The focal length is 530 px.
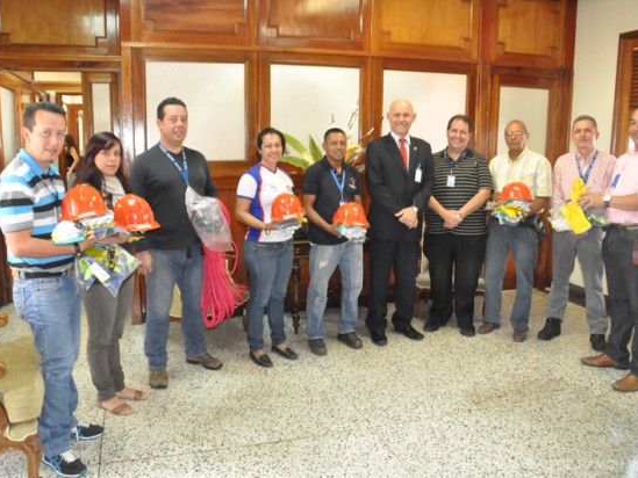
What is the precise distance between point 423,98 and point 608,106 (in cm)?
169

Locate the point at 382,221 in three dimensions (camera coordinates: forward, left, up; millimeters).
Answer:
(3746, -445, 126)

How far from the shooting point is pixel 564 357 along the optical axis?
367cm

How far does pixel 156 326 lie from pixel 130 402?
43 cm

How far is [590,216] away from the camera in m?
3.35

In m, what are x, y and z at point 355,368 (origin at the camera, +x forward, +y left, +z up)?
(3.42, -0.23, -0.83)

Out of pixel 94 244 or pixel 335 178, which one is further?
pixel 335 178

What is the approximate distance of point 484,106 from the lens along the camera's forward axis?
16.3 ft

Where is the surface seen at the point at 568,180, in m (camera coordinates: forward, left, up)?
(3.83, -1.77, 0.42)

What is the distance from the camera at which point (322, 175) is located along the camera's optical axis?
11.5 ft

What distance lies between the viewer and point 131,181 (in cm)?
289

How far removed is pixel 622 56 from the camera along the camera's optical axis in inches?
187

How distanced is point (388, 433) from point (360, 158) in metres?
2.55

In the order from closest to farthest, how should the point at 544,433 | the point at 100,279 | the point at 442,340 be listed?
1. the point at 100,279
2. the point at 544,433
3. the point at 442,340

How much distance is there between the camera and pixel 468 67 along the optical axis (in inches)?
192

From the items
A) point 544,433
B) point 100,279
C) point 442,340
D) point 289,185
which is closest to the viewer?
point 100,279

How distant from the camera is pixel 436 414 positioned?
9.32ft

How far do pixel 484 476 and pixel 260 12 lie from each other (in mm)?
3598

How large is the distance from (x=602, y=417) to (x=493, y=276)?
141cm

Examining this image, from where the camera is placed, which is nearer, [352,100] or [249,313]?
[249,313]

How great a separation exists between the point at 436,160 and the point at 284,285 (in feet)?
4.98

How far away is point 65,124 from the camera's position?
211cm

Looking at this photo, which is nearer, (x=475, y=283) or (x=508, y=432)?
(x=508, y=432)
